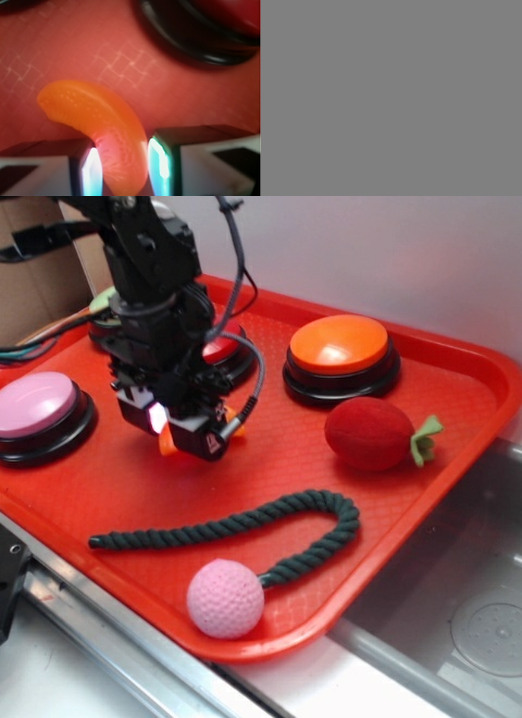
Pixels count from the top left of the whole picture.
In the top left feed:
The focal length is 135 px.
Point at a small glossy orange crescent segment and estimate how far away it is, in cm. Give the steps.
Pixel: (102, 135)
Edge pixels: (62, 80), (146, 179)
Size in the image = √((146 − 62)² + (179 − 80)²) = 130 px
Real size ≈ 6.7 cm
Distance = focal length × real size / size in the image = 135 × 6.7 / 130 = 7.0 cm
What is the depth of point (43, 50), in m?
0.07
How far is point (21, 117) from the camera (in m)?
0.07
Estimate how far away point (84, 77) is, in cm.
7.5
